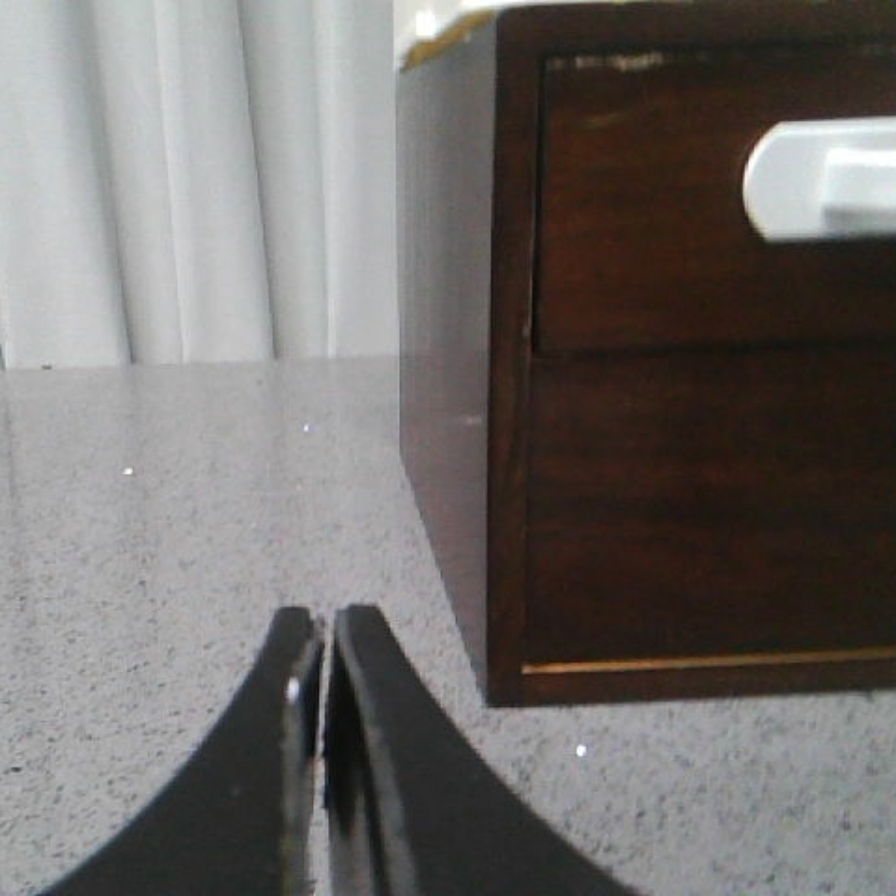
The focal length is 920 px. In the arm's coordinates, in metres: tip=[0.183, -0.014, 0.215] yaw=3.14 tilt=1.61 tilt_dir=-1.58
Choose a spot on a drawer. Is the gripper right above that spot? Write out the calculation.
Drawer: at (654, 260)
Where the gripper would land: below the picture
Offset right in the picture: about 0.098 m
Offset up in the picture: about 0.161 m
Picture right, in the arm's axes = (cos(yaw), sin(yaw)) = (cos(3.14), sin(3.14)) = (-1.000, 0.002)
Picture up, in the arm's axes = (-sin(yaw), cos(yaw)) = (-0.002, -1.000)
Move = offset right * picture right + offset up * picture up = 0.098 * (-1.000, 0.002) + 0.161 * (-0.002, -1.000) = (-0.098, -0.161) m
New position = tip + move = (0.183, -0.014) + (-0.098, -0.161) = (0.085, -0.175) m
Length of the move = sqrt((-0.098)^2 + (-0.161)^2) = 0.188 m
Lined up (within 0.02 m)? 0.188 >= 0.02, so no
